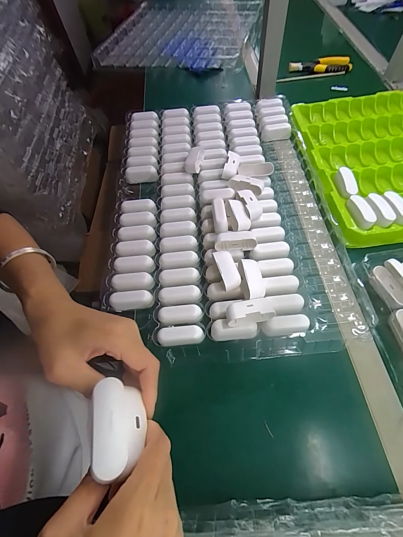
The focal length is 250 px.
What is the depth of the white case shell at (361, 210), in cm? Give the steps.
Endpoints: (350, 195), (371, 228)
Actual size ≈ 6.3 cm
Apparent size = √((371 − 350)² + (228 − 195)²) = 39 px
Depth = focal length × actual size ÷ apparent size = 250 × 6.3 ÷ 39 = 40.4 cm
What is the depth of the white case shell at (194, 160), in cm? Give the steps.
Endpoints: (199, 146), (190, 173)
Actual size ≈ 5.7 cm
Apparent size = √((199 − 190)² + (173 − 146)²) = 28 px
Depth = focal length × actual size ÷ apparent size = 250 × 5.7 ÷ 28 = 50.9 cm
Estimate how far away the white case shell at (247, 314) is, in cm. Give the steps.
Endpoints: (226, 315), (273, 308)
Actual size ≈ 6.6 cm
Apparent size = √((273 − 226)² + (315 − 308)²) = 48 px
Depth = focal length × actual size ÷ apparent size = 250 × 6.6 ÷ 48 = 34.4 cm
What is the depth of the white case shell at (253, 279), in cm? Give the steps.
Endpoints: (247, 259), (255, 299)
Actual size ≈ 6.0 cm
Apparent size = √((255 − 247)² + (299 − 259)²) = 41 px
Depth = focal length × actual size ÷ apparent size = 250 × 6.0 ÷ 41 = 36.6 cm
